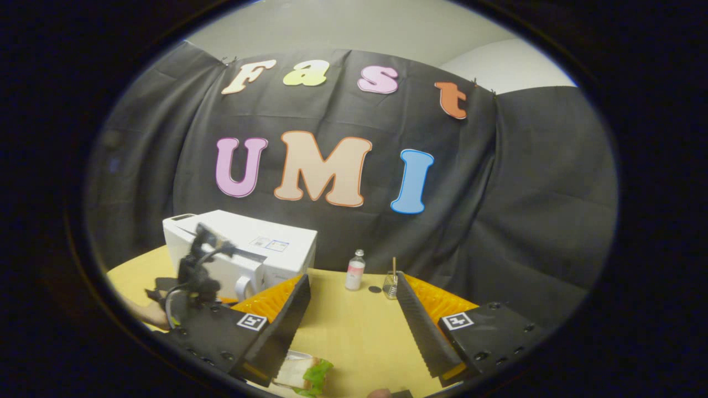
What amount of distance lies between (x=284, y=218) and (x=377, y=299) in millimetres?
519

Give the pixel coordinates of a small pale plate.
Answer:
(296, 354)

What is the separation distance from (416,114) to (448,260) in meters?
0.871

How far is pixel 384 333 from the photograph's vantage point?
37.7 cm

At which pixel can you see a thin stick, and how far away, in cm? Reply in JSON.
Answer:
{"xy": [394, 267], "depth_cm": 65.2}

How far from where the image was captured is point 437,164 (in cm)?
74.8

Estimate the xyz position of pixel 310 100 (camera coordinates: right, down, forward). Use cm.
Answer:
(-19.8, -51.6, 64.4)

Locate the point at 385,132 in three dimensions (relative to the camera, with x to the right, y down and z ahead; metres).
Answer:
(0.130, -0.346, 0.702)

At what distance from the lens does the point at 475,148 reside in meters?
0.731

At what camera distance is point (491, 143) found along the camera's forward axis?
73.8cm

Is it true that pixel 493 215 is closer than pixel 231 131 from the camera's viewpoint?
No

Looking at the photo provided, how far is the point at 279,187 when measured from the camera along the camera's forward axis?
667 millimetres

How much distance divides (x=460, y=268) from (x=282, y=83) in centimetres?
136.3

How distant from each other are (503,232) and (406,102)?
0.833m

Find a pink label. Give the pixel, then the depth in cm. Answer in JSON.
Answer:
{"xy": [355, 270], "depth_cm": 59.3}

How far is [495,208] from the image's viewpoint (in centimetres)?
67.0

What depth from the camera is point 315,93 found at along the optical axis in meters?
0.643

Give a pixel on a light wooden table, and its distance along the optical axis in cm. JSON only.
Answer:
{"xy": [354, 331], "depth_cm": 37.8}

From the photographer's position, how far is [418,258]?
2.651 feet

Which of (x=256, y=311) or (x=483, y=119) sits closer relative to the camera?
(x=256, y=311)
